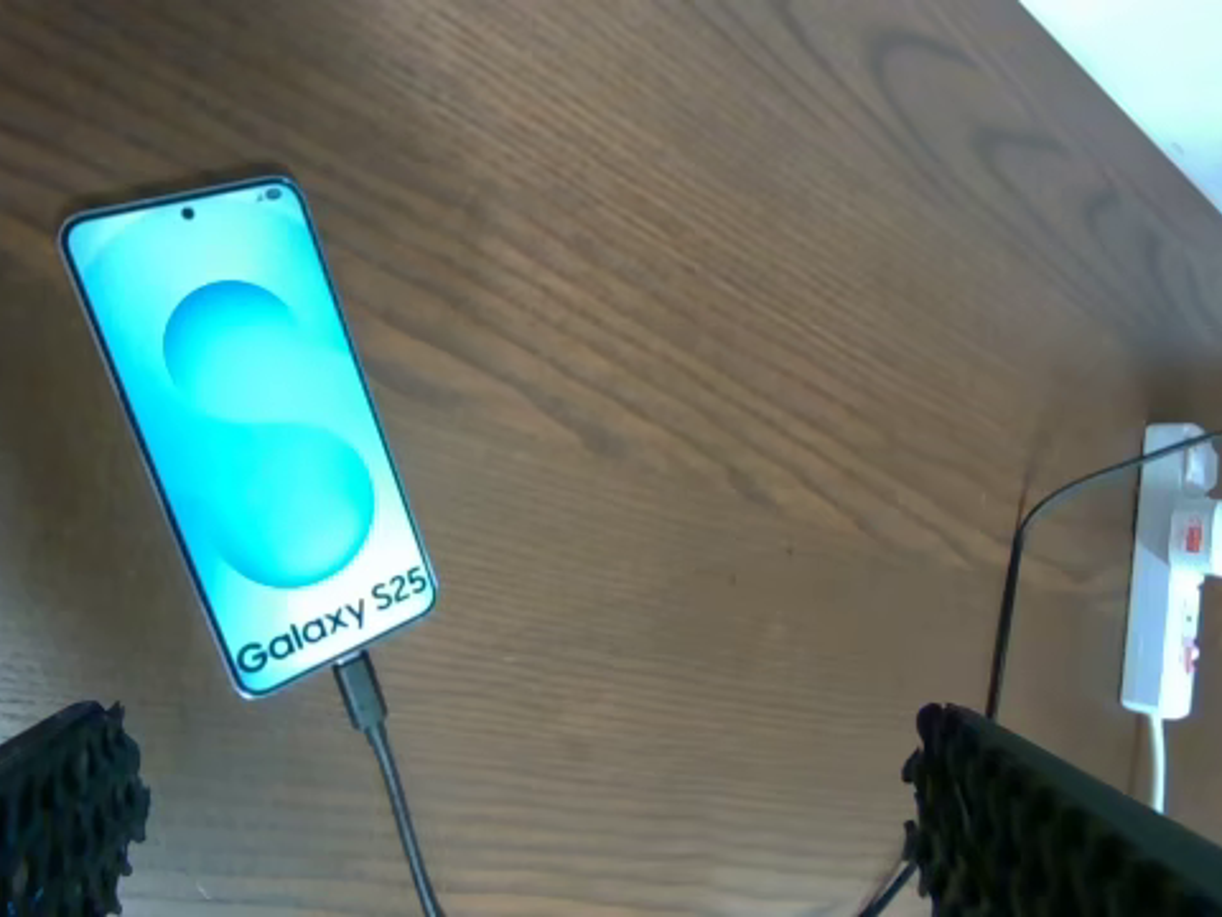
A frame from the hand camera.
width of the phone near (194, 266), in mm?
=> Approx. 68 millimeters.
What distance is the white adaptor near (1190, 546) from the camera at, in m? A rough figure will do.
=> Approx. 0.56 meters.
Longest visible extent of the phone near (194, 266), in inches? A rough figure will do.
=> Approx. 6 inches.
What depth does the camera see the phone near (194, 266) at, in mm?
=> Approx. 237 millimeters.
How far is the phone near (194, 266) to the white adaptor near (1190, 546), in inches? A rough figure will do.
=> Approx. 25 inches.
